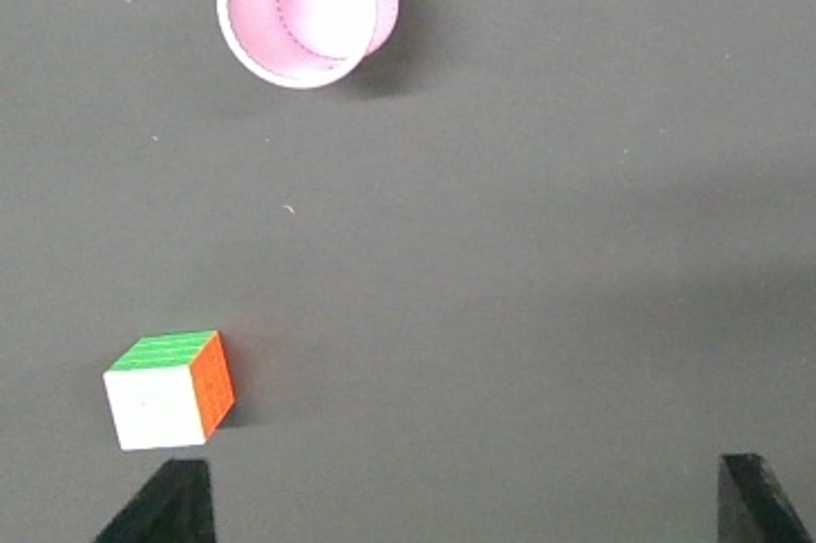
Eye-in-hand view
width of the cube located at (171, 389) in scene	80 millimetres
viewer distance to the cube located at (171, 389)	594 millimetres
